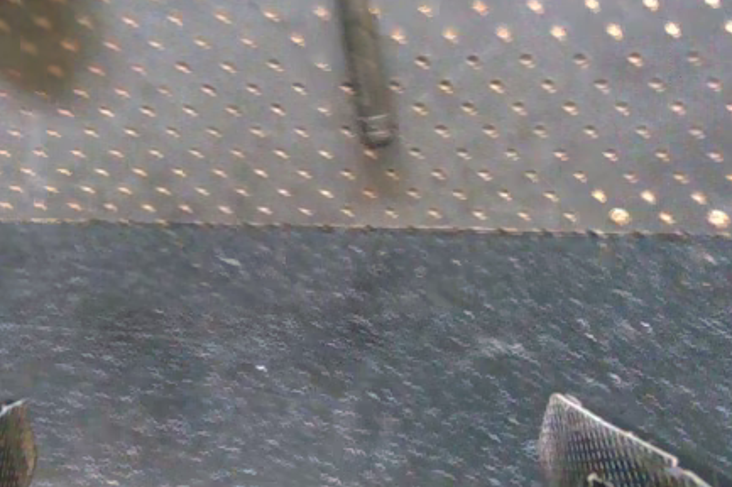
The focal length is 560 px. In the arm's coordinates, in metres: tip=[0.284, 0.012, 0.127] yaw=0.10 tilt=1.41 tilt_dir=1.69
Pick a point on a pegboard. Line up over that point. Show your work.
Pegboard: pixel (115, 88)
Where the gripper would land: below the image
Error right in the image ≈ -0.107 m
Error up in the image ≈ 0.242 m
Image right, in the arm's axes = (cos(yaw), sin(yaw)) = (cos(0.10), sin(0.10)) = (0.995, 0.100)
Image up, in the arm's axes = (-sin(yaw), cos(yaw)) = (-0.100, 0.995)
Move = error right · image right + error up · image up = -0.107 · (0.995, 0.100) + 0.242 · (-0.100, 0.995) = (-0.131, 0.230) m
Target = tip + move = (0.284, 0.012) + (-0.131, 0.230) = (0.153, 0.242) m
Length of the move = √((-0.131)² + 0.230²) = 0.265 m
Lined up to begin with (within 0.02 m)? 0.265 ≥ 0.02, so no
